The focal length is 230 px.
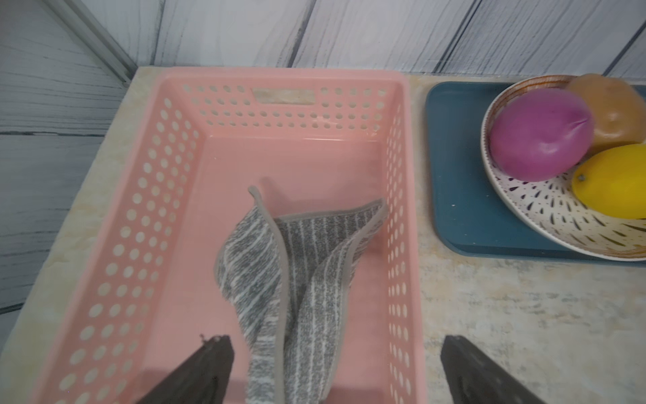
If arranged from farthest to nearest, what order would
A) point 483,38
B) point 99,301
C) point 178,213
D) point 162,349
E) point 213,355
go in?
1. point 483,38
2. point 178,213
3. point 162,349
4. point 99,301
5. point 213,355

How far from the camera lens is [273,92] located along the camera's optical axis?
0.237m

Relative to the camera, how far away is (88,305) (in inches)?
6.69

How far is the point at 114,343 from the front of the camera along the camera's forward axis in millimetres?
190

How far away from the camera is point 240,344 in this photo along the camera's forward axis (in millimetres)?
217

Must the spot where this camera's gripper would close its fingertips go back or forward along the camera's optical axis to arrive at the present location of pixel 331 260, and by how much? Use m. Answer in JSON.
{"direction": "forward", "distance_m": 0.109}

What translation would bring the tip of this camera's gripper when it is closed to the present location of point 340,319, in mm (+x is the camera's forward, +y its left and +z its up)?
(108, -13, -44)

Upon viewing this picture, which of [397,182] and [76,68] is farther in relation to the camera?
[76,68]

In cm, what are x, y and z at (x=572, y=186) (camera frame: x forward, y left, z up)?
(23.3, -25.5, 2.1)

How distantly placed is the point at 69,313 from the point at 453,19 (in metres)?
0.479

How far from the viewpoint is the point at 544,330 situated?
21.3cm

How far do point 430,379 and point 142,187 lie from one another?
31.0 centimetres

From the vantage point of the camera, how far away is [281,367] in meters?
0.170

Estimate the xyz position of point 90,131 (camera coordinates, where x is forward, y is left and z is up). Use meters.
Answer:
(0.347, 0.364, 0.110)

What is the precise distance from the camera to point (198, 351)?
0.078 m

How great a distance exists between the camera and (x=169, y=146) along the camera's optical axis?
0.240 m

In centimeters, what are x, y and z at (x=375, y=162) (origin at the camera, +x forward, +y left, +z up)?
(27.4, -6.0, 5.1)

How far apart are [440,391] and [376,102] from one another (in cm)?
26.3

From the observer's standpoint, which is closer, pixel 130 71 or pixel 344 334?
pixel 344 334

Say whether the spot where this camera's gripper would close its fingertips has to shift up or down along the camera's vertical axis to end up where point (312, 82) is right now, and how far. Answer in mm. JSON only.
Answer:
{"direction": "up", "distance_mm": 166}

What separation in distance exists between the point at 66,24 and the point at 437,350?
580 mm

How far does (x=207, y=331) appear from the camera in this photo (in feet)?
0.728

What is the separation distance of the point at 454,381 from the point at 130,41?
53.1 cm

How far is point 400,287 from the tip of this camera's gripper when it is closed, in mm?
100

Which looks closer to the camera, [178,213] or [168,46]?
[178,213]

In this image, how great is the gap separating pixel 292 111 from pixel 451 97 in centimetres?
21.5

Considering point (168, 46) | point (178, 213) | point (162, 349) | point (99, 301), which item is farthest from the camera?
point (168, 46)
